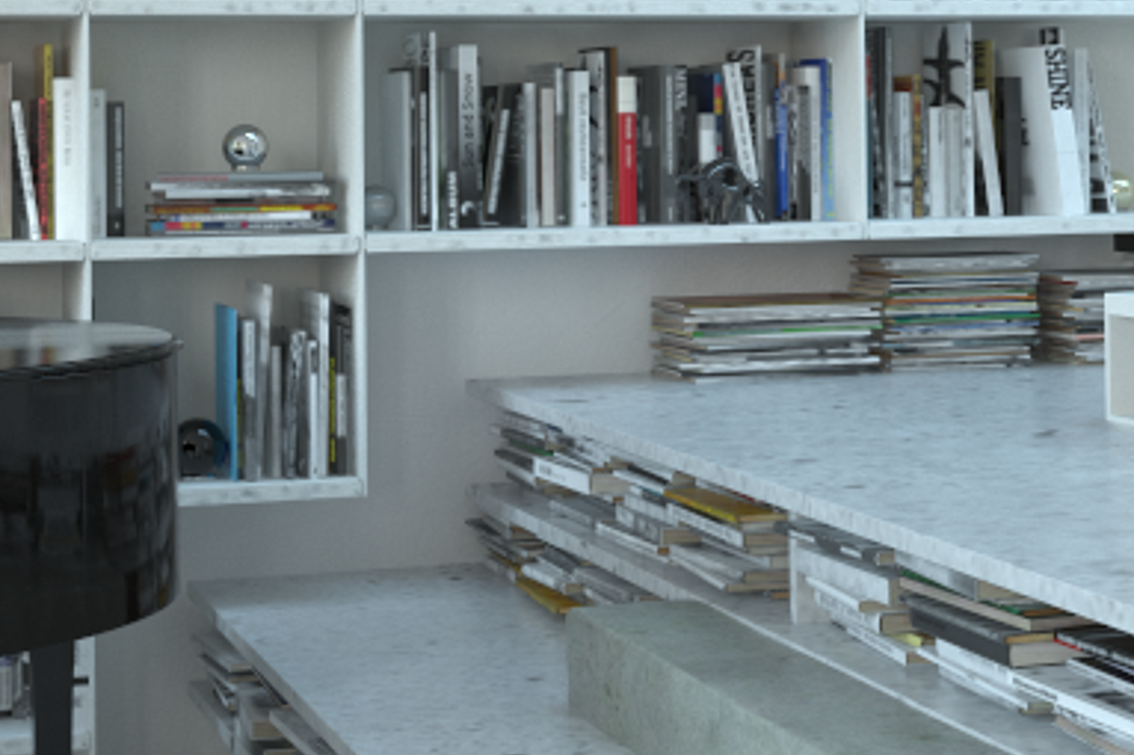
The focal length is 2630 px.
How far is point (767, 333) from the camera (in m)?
4.452
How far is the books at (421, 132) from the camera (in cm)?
425.9
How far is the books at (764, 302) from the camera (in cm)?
445.9
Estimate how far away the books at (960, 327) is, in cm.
455.3
